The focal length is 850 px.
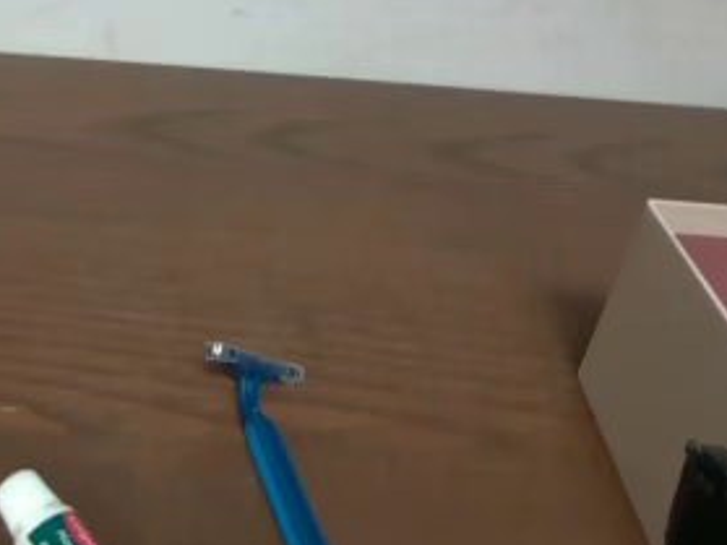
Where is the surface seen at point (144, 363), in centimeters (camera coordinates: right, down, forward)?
(-9.2, 3.8, 34.8)

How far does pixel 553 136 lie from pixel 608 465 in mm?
298

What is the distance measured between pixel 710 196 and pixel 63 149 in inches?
15.71

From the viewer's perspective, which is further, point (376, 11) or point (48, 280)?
point (376, 11)

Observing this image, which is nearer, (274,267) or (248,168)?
(274,267)

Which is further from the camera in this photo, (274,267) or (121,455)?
(274,267)

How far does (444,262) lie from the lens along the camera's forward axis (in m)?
0.448

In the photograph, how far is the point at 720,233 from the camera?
34.8 cm

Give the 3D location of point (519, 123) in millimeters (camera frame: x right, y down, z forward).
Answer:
(107, -105, 603)

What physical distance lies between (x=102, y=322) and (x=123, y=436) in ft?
0.220

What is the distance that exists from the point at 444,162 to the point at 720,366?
279mm

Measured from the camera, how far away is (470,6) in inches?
23.64

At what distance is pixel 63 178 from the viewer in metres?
0.452

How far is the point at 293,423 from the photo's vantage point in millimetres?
339

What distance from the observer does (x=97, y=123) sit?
0.508 m

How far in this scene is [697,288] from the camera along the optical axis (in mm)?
297

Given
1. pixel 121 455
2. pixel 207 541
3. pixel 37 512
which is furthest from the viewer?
pixel 121 455

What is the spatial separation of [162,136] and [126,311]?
0.167 meters

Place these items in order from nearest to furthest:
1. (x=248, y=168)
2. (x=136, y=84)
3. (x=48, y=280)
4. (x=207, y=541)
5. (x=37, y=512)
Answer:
(x=37, y=512) → (x=207, y=541) → (x=48, y=280) → (x=248, y=168) → (x=136, y=84)

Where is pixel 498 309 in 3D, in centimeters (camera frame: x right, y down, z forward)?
(6.3, 1.7, 42.4)

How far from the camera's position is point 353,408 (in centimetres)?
35.2

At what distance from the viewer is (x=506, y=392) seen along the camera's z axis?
37.6cm

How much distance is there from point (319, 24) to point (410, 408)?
0.334 m
